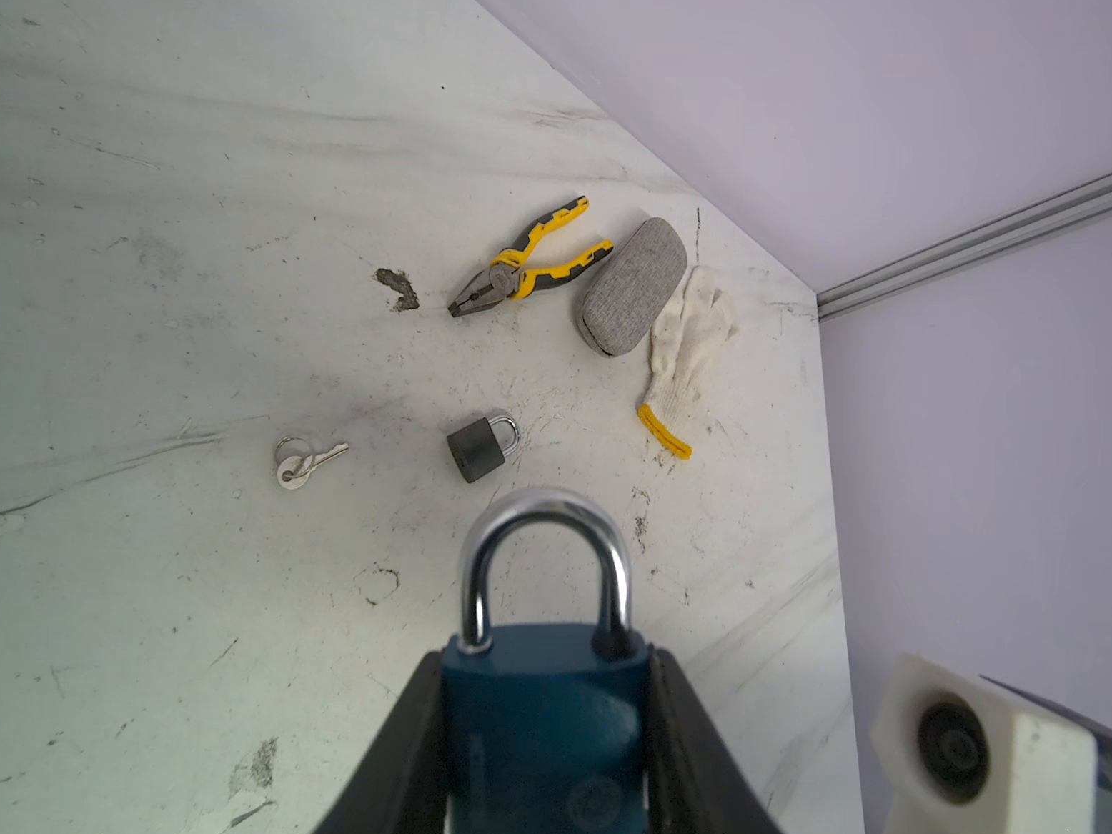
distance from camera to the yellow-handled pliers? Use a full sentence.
The distance between the lens and the yellow-handled pliers is 359 mm.
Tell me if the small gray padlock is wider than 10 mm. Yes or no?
yes
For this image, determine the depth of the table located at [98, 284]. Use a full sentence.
Relative to the camera, the table sits at a depth of 224 mm.
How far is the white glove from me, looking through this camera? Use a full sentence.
Relative to the camera, the white glove sits at a depth of 470 mm.
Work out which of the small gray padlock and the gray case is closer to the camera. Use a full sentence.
Between the small gray padlock and the gray case, the lens is nearest to the small gray padlock.
